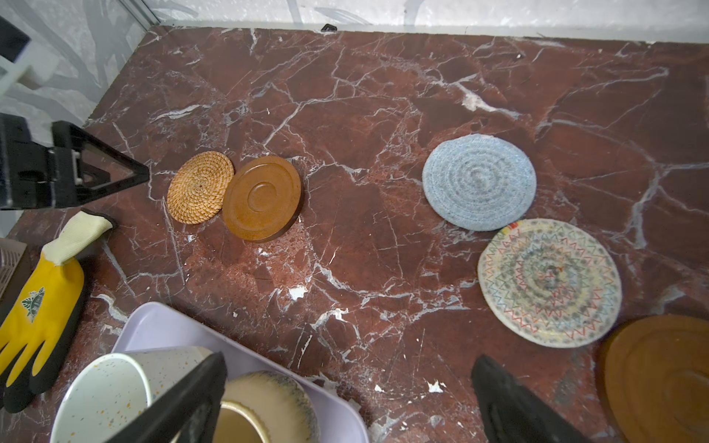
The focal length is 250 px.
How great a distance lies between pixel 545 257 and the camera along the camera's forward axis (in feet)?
0.745

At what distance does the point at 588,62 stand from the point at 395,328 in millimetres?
351

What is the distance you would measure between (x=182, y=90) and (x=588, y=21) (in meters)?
0.607

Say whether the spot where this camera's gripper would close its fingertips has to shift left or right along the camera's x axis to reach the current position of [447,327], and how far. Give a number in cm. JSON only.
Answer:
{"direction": "right", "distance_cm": 9.6}

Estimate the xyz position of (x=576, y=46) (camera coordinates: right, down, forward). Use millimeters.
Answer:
(270, -193, 291)

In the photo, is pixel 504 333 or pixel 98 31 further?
pixel 98 31

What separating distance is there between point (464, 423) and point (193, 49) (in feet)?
2.183

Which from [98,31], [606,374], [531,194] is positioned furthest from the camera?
[98,31]

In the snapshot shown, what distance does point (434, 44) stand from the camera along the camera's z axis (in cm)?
34.2

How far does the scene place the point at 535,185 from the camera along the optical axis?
0.249m

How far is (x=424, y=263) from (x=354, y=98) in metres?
0.230

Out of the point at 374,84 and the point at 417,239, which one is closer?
the point at 417,239

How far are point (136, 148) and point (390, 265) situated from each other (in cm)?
45.9

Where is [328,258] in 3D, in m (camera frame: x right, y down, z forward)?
(-0.019, 0.037, 0.281)

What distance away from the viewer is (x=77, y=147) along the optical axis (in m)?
0.213

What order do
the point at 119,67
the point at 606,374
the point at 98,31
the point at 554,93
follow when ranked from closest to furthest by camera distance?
1. the point at 606,374
2. the point at 554,93
3. the point at 98,31
4. the point at 119,67

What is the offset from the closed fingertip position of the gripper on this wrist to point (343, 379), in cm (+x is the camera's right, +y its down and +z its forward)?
(-0.1, 9.0, 14.5)

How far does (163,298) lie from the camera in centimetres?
31.5

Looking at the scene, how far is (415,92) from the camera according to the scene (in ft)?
1.066

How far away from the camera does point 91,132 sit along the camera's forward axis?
0.470 m

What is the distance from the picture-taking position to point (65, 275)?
0.321 metres

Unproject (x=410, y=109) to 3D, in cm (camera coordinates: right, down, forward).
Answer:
(8.3, -13.5, 31.8)

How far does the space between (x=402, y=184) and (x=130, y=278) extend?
0.377 metres

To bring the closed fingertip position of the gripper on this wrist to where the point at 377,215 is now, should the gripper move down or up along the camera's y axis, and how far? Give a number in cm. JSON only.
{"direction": "up", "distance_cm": 5.8}

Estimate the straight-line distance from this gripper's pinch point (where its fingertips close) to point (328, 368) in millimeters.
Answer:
173

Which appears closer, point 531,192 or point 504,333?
point 504,333

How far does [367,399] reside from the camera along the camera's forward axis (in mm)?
229
